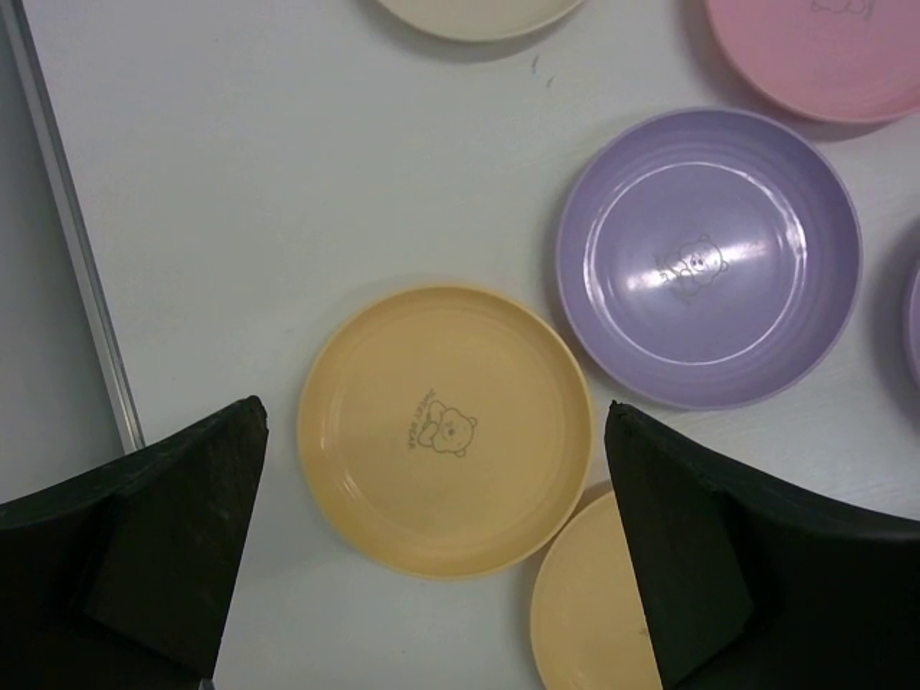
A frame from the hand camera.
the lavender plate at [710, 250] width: 20cm
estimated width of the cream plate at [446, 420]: 20cm
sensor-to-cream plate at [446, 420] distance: 40cm
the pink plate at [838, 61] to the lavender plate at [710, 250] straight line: 16cm
